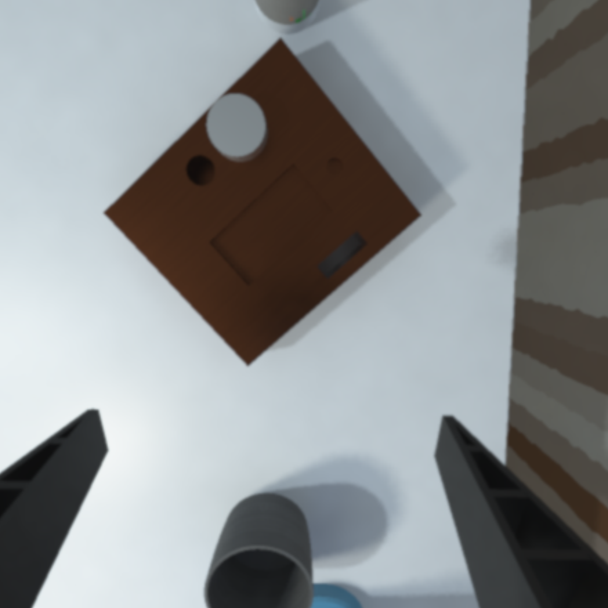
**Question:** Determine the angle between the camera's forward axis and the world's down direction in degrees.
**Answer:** 7 degrees.

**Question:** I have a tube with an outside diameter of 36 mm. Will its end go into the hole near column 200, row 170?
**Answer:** No.

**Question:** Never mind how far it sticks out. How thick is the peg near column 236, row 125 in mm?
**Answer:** 37 mm.

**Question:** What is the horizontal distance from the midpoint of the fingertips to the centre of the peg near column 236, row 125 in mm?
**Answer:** 139 mm.

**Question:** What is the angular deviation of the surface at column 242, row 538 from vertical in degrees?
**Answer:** 1 degree.

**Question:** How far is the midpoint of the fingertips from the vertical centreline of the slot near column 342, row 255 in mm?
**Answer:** 65 mm.

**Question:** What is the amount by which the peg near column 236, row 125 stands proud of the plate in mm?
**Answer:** 19 mm.

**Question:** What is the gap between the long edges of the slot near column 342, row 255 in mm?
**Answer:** 12 mm.

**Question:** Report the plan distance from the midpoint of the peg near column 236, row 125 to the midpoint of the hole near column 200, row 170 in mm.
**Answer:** 37 mm.

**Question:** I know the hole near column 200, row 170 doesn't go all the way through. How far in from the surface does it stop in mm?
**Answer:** 30 mm.

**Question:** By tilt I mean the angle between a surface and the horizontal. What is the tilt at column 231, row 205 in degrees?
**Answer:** 0 degrees.

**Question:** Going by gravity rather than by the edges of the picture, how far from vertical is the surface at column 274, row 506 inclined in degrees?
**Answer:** 4 degrees.

